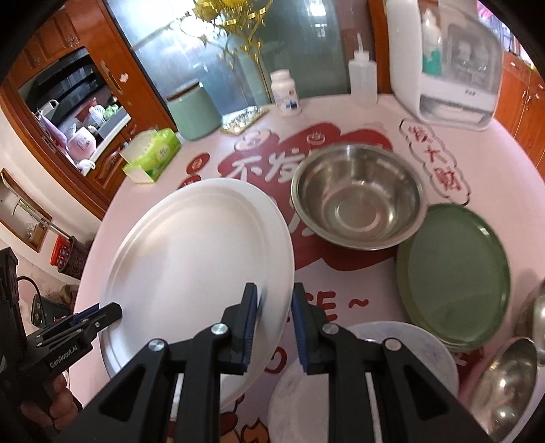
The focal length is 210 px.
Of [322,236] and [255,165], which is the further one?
[255,165]

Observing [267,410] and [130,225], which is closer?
[267,410]

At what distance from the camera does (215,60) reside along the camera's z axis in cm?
37.8

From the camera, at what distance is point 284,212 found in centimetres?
27.4

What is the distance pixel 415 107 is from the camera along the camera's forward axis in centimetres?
28.3

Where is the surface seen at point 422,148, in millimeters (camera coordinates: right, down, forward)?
(260, -151, 271)

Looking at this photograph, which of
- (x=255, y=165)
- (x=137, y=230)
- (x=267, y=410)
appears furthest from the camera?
(x=255, y=165)

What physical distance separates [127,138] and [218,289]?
162.0 centimetres

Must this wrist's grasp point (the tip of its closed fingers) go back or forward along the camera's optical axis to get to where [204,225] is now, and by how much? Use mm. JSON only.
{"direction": "forward", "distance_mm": 54}

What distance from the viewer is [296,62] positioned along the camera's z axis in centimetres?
38.4

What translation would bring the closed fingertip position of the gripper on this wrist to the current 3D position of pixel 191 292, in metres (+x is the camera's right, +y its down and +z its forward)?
(-0.069, 0.011, 0.028)

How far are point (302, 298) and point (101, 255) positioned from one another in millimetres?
473

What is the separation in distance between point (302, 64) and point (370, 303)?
534 millimetres

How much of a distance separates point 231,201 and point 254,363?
0.408 feet

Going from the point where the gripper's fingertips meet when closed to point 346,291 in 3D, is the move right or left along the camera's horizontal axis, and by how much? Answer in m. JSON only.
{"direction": "right", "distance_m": 0.075}

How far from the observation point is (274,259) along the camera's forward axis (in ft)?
0.411

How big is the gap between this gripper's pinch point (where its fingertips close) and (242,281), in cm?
2.7

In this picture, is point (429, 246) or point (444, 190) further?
point (444, 190)

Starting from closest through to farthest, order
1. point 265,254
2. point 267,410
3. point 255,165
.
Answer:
point 265,254, point 267,410, point 255,165

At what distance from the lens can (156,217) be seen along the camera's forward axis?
20.6cm

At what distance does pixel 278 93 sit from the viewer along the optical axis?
1.161 feet

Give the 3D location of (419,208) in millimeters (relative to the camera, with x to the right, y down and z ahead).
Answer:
(149, -27, 174)

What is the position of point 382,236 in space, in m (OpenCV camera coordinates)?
(0.124, 0.002, 0.214)

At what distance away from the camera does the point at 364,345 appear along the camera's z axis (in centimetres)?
7.0

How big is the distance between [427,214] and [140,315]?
1.086 ft

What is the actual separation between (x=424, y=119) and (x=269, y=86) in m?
0.386

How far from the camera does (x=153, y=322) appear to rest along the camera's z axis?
0.157 m
